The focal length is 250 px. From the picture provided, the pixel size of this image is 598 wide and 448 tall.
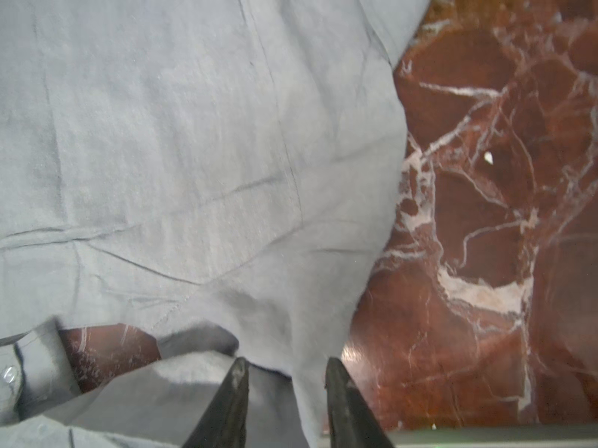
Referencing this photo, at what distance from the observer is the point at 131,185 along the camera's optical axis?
0.691 feet

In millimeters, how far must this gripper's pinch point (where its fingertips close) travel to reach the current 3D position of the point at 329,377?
19

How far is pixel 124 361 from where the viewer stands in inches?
8.04

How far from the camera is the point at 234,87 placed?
0.685 feet

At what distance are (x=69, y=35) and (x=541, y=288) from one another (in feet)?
1.447

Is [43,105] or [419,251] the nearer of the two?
[419,251]

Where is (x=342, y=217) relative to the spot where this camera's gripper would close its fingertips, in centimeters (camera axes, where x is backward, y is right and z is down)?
(-10.4, 4.0, -5.5)

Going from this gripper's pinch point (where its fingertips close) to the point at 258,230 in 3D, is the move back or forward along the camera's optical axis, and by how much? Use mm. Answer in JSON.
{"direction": "forward", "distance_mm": 109}

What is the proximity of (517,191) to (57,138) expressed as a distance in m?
0.378

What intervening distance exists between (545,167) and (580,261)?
0.218 feet

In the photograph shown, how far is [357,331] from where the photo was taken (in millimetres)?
195

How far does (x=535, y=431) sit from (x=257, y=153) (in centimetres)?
27.1

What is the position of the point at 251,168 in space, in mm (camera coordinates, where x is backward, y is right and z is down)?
(-205, -39, -42)

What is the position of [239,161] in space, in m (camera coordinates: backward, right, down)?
(-0.205, -0.050, -0.048)

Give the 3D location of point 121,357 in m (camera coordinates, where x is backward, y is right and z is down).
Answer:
(-0.205, -0.151, 0.106)

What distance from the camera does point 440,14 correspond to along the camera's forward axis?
207 millimetres

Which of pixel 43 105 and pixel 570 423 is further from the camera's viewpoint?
pixel 43 105

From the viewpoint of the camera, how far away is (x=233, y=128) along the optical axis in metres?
0.207

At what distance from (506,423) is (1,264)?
434 millimetres

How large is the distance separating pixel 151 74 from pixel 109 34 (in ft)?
0.192

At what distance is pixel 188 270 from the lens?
0.205m

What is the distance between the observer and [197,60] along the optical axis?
213mm

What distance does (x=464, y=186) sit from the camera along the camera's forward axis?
19.8 centimetres

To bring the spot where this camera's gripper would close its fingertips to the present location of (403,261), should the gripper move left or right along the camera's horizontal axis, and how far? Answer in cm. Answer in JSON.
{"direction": "right", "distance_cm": 8.5}
